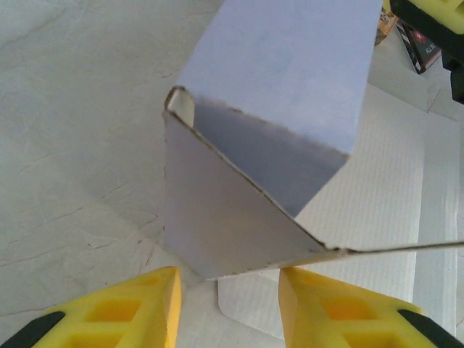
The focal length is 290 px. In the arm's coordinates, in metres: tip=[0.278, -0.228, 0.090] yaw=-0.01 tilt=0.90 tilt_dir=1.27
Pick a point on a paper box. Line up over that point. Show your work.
Paper box: at (263, 106)
Spot straight below the gripper: (185, 286)
Gap right in the image ≈ -0.015 m (measured in the arm's xy plane; from this camera angle, the point appears right of the landing spot)
Gap up in the image ≈ 0.024 m
Image right, in the arm's axes = (cos(yaw), sin(yaw)) = (cos(-0.01), sin(-0.01)) = (1.000, -0.010)
Image up, in the arm's axes = (-sin(yaw), cos(yaw)) = (0.010, 1.000)
Move = gap right * image right + gap up * image up = -0.015 * (1.000, -0.010) + 0.024 * (0.010, 1.000) = (-0.015, 0.024) m
New position = tip + move = (0.278, -0.228) + (-0.015, 0.024) = (0.263, -0.204) m
Length of the move = sqrt((-0.015)^2 + 0.024^2) = 0.028 m
Already lined up (within 0.02 m)? 0.028 >= 0.02, so no
